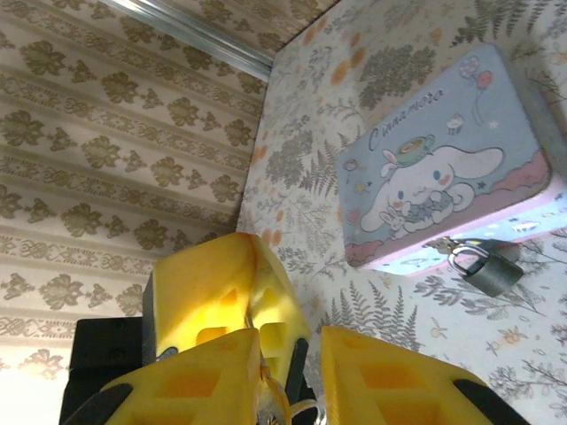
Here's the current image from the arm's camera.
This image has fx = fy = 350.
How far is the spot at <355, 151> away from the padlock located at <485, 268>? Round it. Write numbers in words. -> Sixteen centimetres
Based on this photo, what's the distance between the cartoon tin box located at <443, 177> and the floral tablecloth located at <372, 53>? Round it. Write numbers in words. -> Thirty-one centimetres
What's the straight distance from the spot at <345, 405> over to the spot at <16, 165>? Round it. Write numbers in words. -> Seventy-seven centimetres
